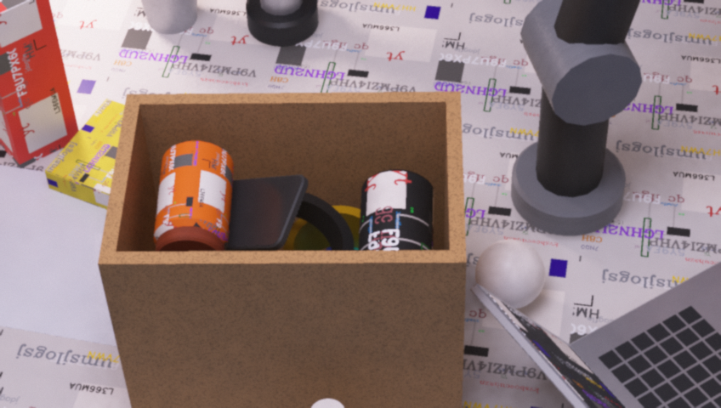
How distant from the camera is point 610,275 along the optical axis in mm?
1560

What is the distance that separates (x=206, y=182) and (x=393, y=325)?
204mm

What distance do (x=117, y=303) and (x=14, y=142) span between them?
0.38 m

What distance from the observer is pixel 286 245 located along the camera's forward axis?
4.797ft

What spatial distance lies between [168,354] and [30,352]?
0.643ft

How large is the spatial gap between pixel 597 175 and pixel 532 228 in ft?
0.28

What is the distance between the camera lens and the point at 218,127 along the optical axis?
1445mm

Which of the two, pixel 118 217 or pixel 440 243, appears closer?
pixel 118 217

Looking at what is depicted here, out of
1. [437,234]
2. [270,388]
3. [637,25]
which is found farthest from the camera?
[637,25]

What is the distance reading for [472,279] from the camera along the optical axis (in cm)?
156.3

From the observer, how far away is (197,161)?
54.69 inches

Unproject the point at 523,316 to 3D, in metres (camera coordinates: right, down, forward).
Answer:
(0.142, 0.098, 1.390)

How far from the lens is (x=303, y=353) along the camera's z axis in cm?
138.3

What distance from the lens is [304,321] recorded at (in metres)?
1.35

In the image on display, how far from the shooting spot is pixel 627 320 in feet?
4.95

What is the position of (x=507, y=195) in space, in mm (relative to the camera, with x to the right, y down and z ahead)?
(150, -8, 1636)

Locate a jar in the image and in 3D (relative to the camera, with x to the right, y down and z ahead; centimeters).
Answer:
(194, 199), at (-14.2, -0.4, 136.3)

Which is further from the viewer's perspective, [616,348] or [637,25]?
[637,25]
